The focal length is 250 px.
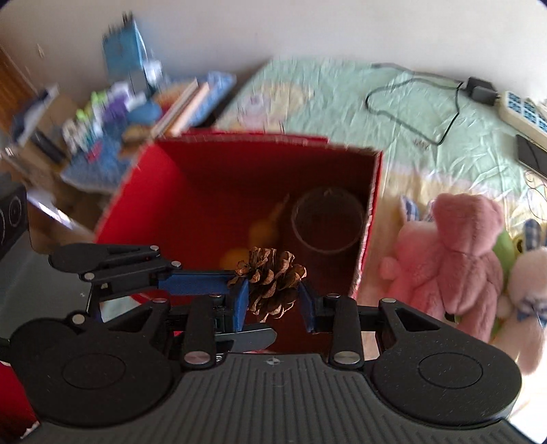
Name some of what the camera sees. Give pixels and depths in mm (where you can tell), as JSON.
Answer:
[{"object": "brown pine cone", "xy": [271, 281], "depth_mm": 126}, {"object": "pale green sheet", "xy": [427, 109], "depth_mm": 374}, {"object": "power strip", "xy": [523, 109]}, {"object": "open red box", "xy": [164, 191], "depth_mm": 349}, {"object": "dark round container", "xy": [326, 222], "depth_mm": 318}]

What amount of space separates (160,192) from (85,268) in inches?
9.52

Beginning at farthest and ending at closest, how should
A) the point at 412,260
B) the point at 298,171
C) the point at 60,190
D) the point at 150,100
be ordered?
the point at 60,190
the point at 150,100
the point at 298,171
the point at 412,260

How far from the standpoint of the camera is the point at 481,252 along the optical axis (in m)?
0.160

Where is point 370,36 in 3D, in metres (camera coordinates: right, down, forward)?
(0.203, -0.394, 0.412)

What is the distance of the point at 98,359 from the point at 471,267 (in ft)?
0.775

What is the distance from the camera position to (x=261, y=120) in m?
0.452

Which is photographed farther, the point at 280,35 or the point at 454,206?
the point at 280,35

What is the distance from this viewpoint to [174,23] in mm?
531

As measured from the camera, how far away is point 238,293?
0.349ft

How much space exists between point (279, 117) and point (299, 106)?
0.045 meters

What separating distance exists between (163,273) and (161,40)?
0.816 metres

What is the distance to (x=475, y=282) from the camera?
15.6cm

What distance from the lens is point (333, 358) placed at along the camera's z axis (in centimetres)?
5.5

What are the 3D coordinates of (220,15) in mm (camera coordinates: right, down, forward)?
(-141, -527, 483)

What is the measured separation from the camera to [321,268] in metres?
0.285

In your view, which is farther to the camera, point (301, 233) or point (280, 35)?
point (280, 35)

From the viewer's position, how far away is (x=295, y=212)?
0.277m
